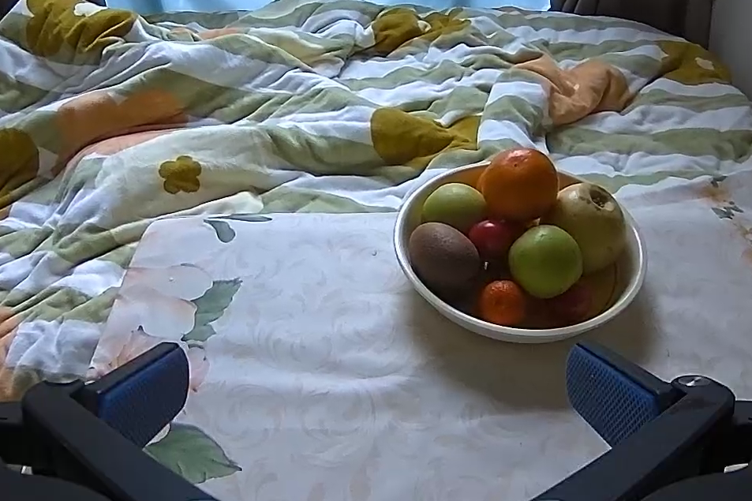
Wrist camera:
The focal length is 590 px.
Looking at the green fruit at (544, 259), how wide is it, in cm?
~4.9 centimeters
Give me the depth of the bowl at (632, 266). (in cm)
~41.9 centimeters
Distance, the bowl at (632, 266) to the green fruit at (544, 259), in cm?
~8.8 centimeters
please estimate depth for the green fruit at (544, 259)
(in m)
~0.388 meters
